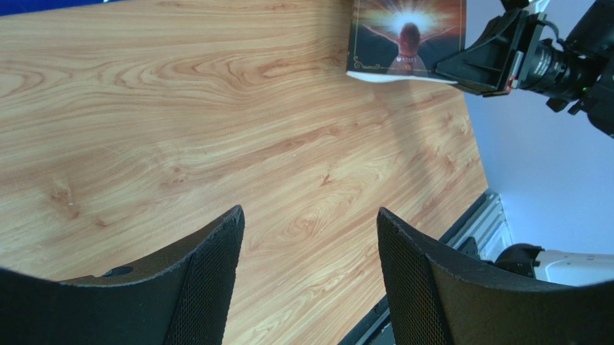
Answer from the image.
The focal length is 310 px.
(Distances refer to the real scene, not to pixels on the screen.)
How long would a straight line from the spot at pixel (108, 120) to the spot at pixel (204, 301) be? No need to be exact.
24 cm

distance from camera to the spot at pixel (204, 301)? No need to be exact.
9 cm

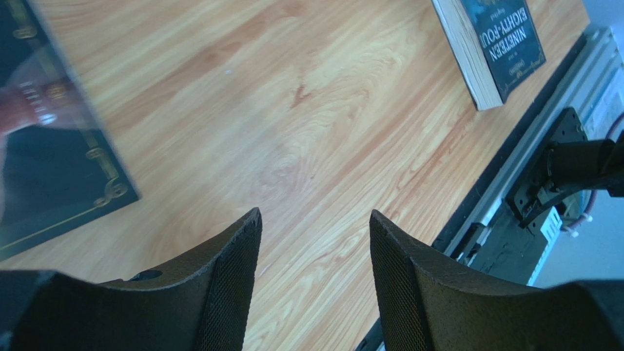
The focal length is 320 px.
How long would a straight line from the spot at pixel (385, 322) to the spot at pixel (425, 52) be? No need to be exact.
30 cm

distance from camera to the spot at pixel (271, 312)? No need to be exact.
25 cm

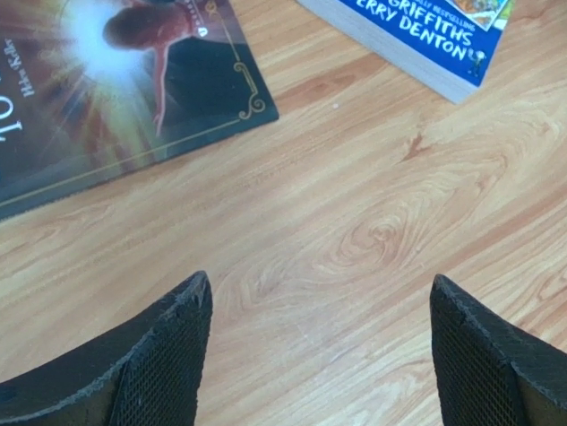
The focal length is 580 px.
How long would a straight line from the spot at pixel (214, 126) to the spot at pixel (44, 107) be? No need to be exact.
9 cm

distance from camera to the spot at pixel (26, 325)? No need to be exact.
30 cm

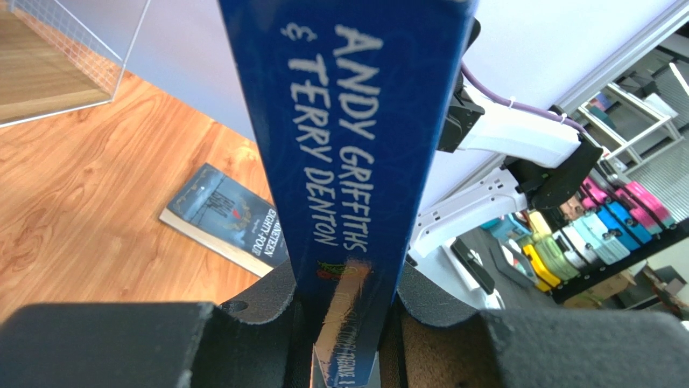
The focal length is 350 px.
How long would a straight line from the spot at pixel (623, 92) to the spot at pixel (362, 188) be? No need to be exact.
477 cm

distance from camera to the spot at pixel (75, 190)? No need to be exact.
43 cm

